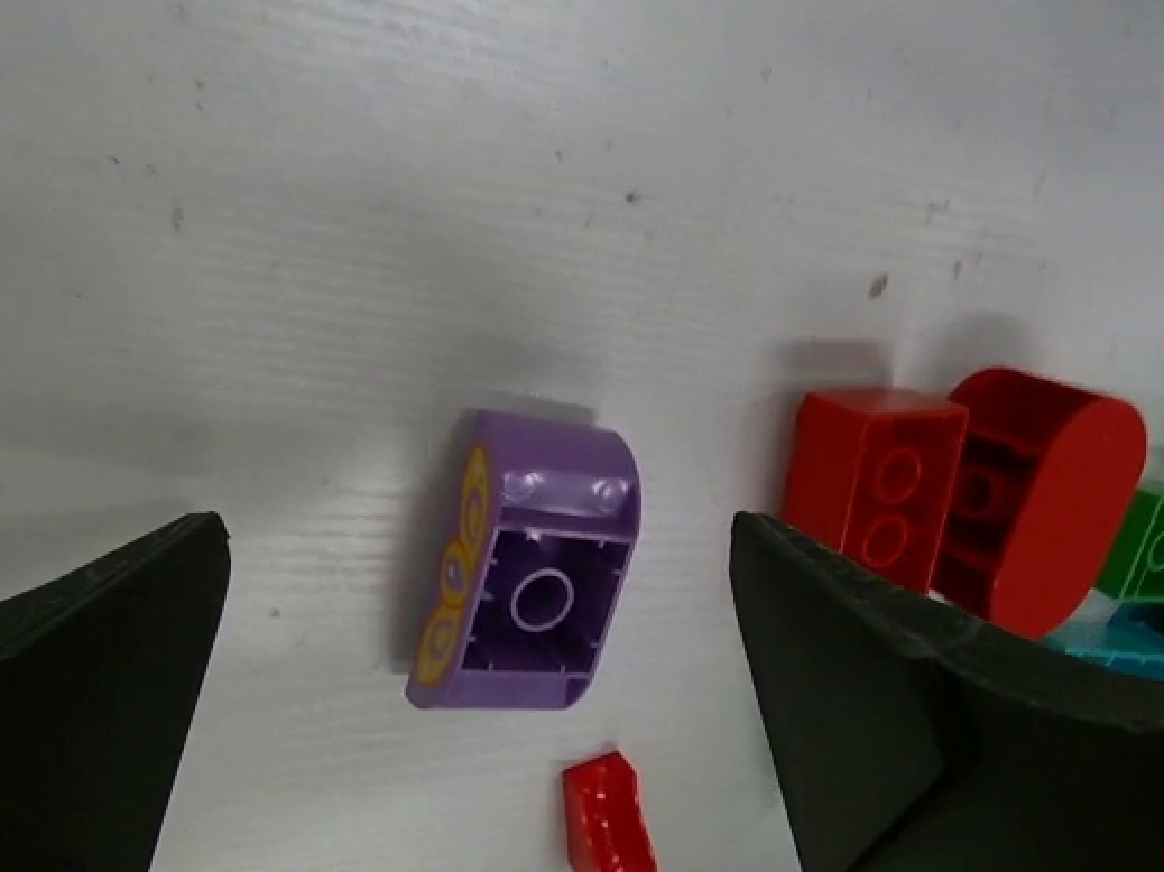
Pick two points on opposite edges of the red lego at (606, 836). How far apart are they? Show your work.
True span ≈ 2.0 cm
Endpoints: (568, 845), (645, 827)
Span in pixels = √((645 - 568)² + (845 - 827)²) = 79 px
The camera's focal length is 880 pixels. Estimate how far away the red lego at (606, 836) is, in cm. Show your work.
Depth = focal length × true span / span in pixels = 880 × 2.0 / 79 = 22.3 cm
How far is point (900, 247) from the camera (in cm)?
20.4
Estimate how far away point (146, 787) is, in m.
0.12
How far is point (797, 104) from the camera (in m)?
0.18
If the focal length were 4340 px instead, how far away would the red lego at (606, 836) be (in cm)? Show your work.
Depth = focal length × true span / span in pixels = 4340 × 2.0 / 79 = 109.9 cm
